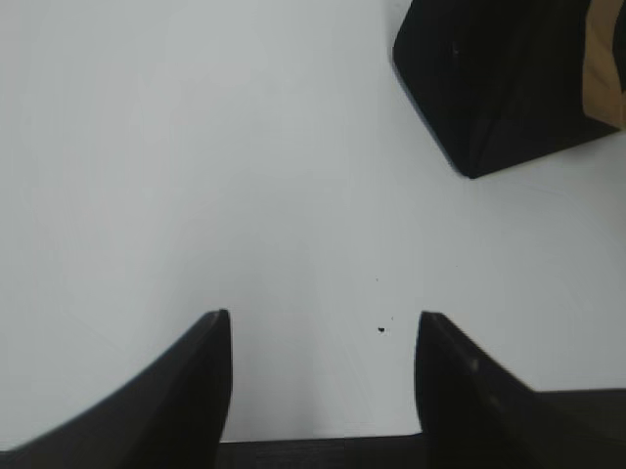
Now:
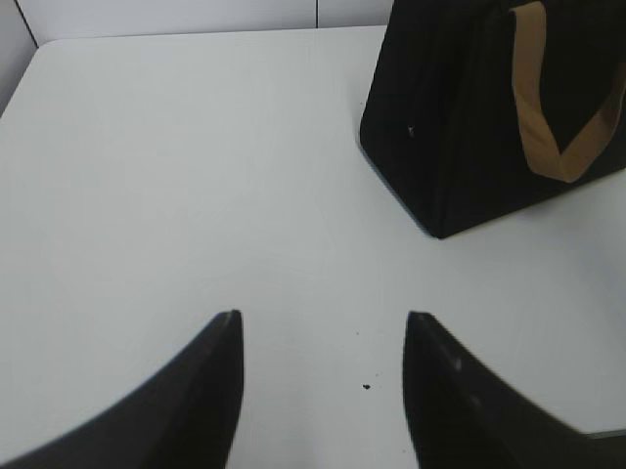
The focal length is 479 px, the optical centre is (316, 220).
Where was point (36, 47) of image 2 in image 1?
out of view
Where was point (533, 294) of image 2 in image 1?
[564, 246]
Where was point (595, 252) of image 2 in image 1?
out of view
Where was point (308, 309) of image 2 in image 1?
[327, 250]
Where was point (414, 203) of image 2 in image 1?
[448, 138]
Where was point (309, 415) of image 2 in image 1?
[324, 359]
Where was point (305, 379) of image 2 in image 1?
[321, 323]
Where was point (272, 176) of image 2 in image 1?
[295, 96]
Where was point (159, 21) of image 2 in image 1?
out of view
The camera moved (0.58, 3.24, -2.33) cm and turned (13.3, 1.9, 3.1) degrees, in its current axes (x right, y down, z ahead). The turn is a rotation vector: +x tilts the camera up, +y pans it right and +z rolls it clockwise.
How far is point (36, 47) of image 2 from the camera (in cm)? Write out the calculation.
Match in image 1: out of view, so can't triangulate
Depth ≈ 58.9 cm
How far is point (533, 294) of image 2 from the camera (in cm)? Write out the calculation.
Match in image 1: (564, 246)
Lens distortion: small
Without the rotation = (564, 246) rotated by (-13.3, -1.9, -3.1) degrees = (557, 346)
Disparity in y = 346 - 294 = 52 px
Pixels from centre = 346 - 220 = 126 px
Depth = (focal length * move down - pixels from centre * move ahead) / disparity = (479 * 3.24 - 126 * (-2.33)) / 52 = (1551.96 - (-293.58)) / 52 = 1845.54 / 52 = 35.5 cm
